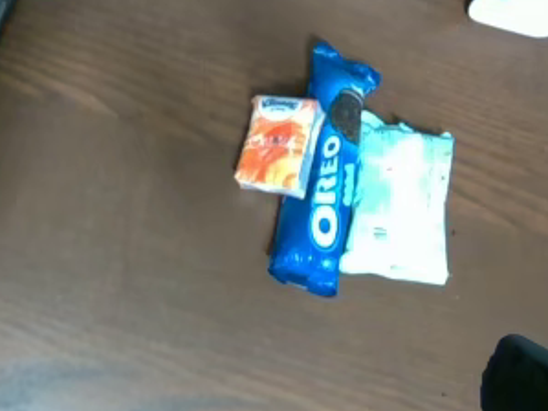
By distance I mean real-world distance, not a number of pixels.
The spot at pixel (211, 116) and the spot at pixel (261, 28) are nine centimetres apart.
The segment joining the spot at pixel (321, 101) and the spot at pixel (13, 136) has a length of twenty-four centimetres.
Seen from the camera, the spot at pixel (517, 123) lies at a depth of fifty-four centimetres.
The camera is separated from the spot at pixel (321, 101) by forty-seven centimetres.
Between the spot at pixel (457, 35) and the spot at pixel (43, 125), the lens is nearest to the spot at pixel (43, 125).
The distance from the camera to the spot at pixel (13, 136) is forty-four centimetres.
